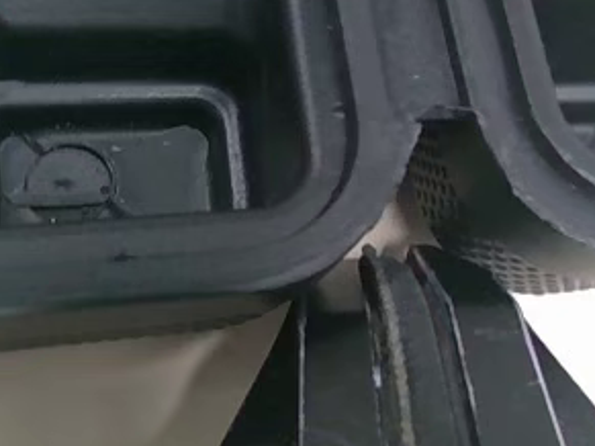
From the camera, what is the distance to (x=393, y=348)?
7.1 cm

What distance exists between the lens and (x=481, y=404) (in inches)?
2.56

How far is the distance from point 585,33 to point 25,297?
0.228 ft

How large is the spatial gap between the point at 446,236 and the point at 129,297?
4.5 centimetres

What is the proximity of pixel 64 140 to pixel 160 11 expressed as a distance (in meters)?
0.018

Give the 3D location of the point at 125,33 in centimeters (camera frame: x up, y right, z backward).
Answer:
(2.1, -1.9, -9.0)

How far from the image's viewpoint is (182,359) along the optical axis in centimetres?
9.2

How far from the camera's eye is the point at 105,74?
0.304ft

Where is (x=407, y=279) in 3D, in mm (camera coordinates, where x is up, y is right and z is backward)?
(-6, 11, -79)

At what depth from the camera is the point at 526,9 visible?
3.30 inches

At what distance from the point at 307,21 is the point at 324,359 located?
34 millimetres

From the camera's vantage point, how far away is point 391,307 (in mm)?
75

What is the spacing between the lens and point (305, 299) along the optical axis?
3.20 inches

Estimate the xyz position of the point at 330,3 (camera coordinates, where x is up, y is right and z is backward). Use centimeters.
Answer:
(2.3, 0.3, -8.3)

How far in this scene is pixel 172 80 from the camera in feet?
0.308

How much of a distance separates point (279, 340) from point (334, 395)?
0.49 inches

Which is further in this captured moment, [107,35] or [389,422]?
[107,35]

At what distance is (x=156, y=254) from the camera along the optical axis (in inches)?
2.71

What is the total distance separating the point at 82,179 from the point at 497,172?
0.045m

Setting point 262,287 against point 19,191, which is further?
point 19,191

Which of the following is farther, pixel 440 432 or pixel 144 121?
pixel 144 121
